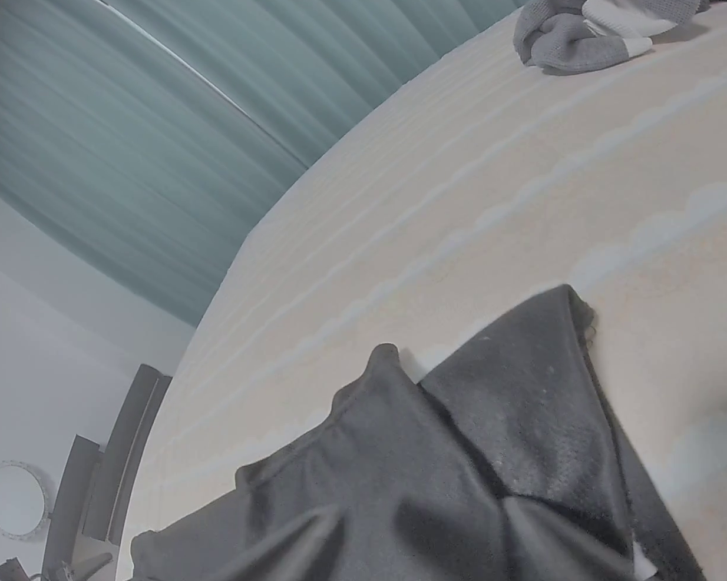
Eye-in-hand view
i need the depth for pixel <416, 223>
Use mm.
232 mm

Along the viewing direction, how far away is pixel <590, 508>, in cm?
5.5 cm

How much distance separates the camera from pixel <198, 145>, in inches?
59.6 in

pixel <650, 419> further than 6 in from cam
no

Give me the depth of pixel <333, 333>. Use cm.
22.6 cm

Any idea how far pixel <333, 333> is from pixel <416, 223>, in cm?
10.4 cm

